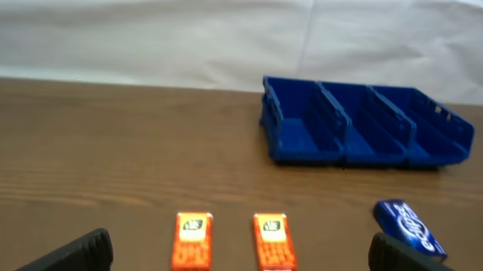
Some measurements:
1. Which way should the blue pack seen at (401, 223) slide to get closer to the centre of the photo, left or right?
left
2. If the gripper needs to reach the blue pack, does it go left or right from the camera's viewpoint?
right
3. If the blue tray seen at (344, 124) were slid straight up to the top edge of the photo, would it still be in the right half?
yes
